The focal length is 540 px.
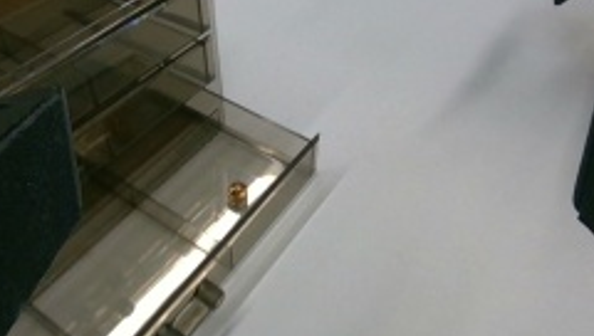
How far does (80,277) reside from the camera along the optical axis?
0.26m

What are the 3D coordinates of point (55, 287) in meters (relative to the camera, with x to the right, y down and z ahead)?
(-0.114, 0.056, 0.255)

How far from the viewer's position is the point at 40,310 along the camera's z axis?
0.813 ft

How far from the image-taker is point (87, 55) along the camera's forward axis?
222 millimetres

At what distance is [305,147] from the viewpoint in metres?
0.28

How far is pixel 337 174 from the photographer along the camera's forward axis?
1.026ft

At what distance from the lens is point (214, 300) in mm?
239

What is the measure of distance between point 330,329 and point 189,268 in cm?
7.4

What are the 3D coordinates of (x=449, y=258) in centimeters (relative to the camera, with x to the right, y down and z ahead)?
(7.6, 4.5, 27.5)

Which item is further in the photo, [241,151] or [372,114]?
[372,114]

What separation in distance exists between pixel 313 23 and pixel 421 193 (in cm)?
18.5

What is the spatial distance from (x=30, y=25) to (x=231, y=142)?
133mm

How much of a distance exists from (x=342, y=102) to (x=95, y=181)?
16.7cm

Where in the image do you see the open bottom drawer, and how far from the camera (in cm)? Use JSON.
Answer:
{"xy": [189, 243], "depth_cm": 27.6}

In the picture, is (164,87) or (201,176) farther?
(201,176)

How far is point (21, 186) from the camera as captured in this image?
0.243 feet

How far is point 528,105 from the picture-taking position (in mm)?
356

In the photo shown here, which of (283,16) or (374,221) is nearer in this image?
(374,221)
